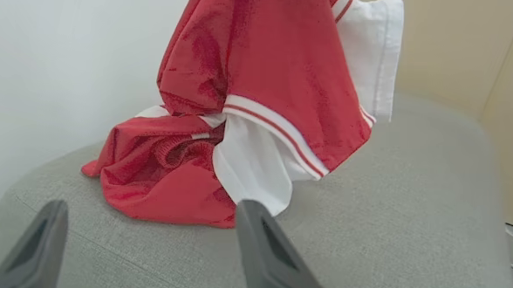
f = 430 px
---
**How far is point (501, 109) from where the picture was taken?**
140.2 cm.

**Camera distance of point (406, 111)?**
I'd say 103.4 cm.

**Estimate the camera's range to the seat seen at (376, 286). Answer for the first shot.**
Roughly 39.4 cm.

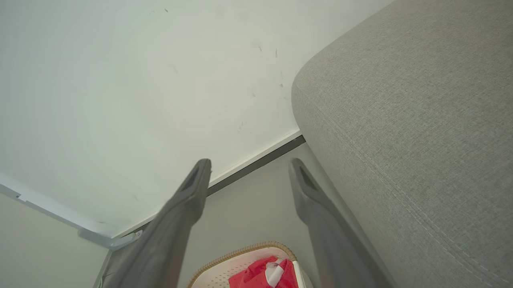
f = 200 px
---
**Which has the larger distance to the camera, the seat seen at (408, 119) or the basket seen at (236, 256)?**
The basket.

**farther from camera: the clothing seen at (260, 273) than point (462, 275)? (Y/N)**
Y

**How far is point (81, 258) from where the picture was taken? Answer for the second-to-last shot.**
It's 38.0 cm away.

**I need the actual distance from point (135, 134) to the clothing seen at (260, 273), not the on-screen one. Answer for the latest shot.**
Straight line: 59.1 cm.

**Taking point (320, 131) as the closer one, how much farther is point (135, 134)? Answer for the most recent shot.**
by 32.2 cm

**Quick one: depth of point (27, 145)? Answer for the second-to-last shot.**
Its depth is about 60.5 cm.

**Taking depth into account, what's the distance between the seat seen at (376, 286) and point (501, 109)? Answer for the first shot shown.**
118.6 cm or so.

